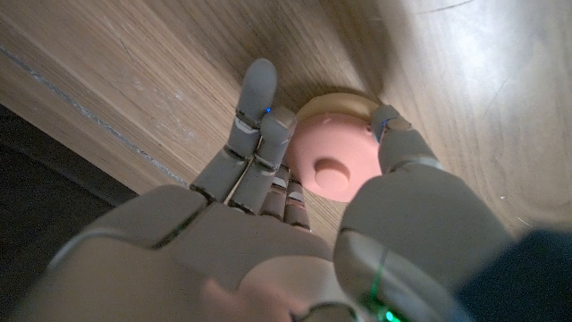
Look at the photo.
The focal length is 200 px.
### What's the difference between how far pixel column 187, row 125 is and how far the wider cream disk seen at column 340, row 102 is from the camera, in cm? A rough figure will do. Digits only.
12

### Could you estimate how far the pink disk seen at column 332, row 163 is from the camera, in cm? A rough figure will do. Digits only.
14

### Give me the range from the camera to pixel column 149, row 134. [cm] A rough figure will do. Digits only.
29

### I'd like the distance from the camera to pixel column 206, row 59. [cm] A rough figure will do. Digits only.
17

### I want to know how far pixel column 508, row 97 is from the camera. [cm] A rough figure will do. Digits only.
12

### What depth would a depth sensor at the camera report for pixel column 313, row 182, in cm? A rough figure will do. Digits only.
15

